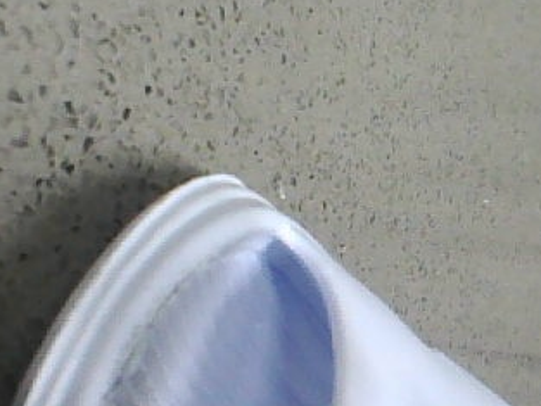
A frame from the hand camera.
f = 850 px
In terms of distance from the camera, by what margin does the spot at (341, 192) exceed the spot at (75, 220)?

~9.0 centimeters

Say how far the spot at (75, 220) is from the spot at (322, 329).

~4.9 centimeters

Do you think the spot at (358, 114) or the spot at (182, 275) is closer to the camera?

the spot at (182, 275)

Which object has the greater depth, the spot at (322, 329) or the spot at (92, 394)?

the spot at (322, 329)

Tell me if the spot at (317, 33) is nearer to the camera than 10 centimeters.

no

